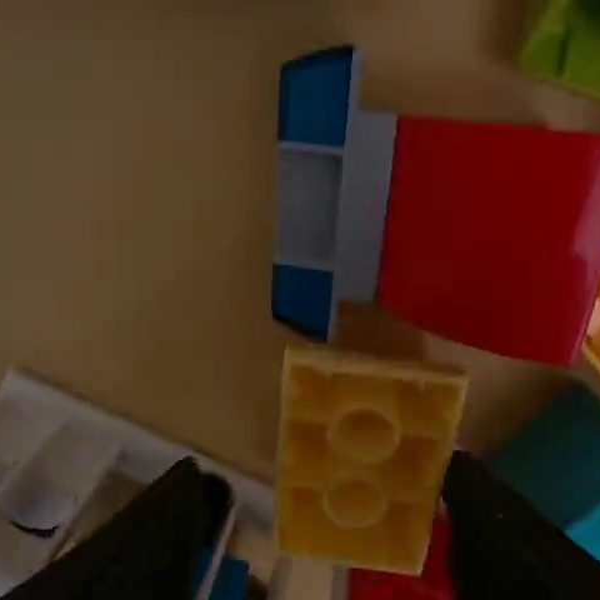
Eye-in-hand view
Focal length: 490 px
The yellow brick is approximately 32 mm in width.
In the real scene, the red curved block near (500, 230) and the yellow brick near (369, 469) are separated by 51 mm, point to point.
